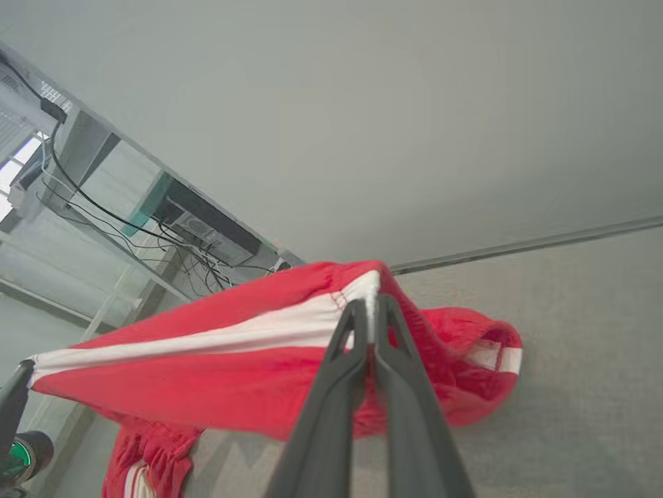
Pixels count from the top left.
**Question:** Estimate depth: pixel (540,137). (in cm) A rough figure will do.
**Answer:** The depth is 37 cm.

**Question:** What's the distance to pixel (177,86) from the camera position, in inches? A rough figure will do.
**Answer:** Maybe 20 in.

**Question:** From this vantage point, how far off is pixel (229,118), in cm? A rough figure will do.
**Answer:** It's 51 cm away.

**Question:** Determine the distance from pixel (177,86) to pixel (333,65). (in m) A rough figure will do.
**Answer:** It comes to 0.24 m.

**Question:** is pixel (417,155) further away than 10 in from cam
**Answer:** yes

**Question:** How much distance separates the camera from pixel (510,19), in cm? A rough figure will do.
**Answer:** Around 31 cm.

